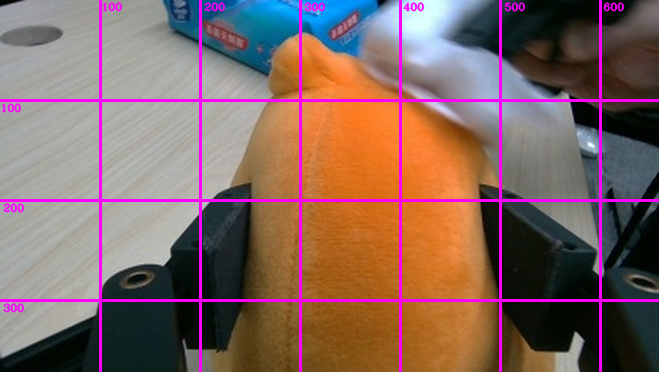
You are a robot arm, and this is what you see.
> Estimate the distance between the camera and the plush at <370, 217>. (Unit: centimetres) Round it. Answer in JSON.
{"answer_cm": 8}
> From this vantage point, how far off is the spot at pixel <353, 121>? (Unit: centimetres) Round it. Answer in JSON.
{"answer_cm": 9}
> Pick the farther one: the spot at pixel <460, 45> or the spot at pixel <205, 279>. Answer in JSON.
{"answer": "spot at pixel <460, 45>"}
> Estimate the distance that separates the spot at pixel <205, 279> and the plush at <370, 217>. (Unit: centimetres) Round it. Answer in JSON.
{"answer_cm": 4}
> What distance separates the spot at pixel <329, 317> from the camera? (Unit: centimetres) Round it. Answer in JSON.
{"answer_cm": 7}
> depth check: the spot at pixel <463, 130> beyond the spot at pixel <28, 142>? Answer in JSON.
{"answer": false}
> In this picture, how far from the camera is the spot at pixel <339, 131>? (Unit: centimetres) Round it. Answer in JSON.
{"answer_cm": 8}
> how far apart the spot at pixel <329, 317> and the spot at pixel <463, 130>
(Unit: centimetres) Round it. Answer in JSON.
{"answer_cm": 6}
